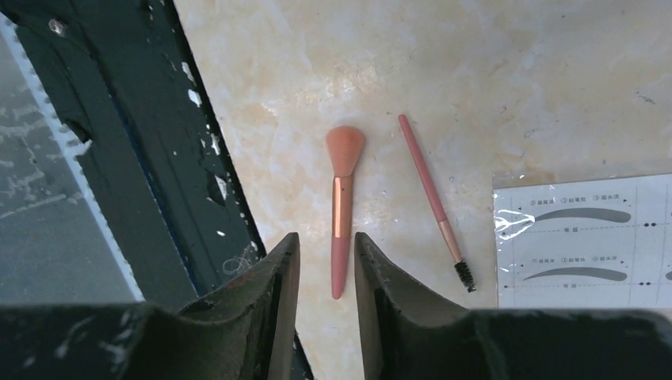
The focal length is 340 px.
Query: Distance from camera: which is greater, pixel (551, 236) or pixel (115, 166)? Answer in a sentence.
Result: Comparing pixel (551, 236) with pixel (115, 166), the object at greater depth is pixel (115, 166).
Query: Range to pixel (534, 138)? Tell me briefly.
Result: The range from the camera to pixel (534, 138) is 182 millimeters.
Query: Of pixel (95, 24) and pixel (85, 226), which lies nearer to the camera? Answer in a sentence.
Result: Between pixel (95, 24) and pixel (85, 226), the one more in the foreground is pixel (95, 24).
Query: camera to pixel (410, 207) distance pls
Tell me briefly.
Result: Pixel (410, 207) appears at a camera distance of 210 millimeters.
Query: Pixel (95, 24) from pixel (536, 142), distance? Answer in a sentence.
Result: The actual distance between pixel (95, 24) and pixel (536, 142) is close to 277 millimeters.
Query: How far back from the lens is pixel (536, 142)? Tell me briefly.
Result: The scene depth at pixel (536, 142) is 182 millimeters.
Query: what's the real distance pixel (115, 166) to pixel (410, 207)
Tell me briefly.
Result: The straight-line distance between pixel (115, 166) and pixel (410, 207) is 209 millimeters.
